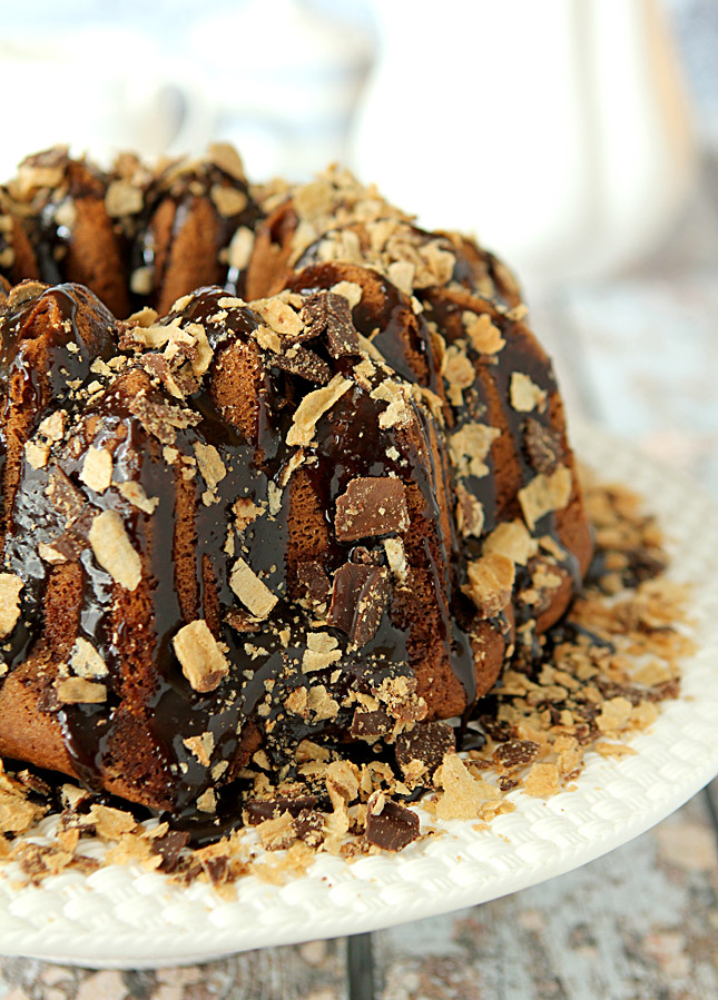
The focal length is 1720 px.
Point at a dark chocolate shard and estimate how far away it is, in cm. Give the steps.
Pixel: (359, 601)
Endpoints: (354, 643), (363, 566)
Size in the image = sqrt((363 - 354)^2 + (643 - 566)^2) = 78 px
Real size: about 2.0 cm
Distance = focal length * real size / size in the image = 1720 * 2.0 / 78 = 44.1 cm
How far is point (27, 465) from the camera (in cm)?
42.9
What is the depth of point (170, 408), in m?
0.425
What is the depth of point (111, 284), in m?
0.553
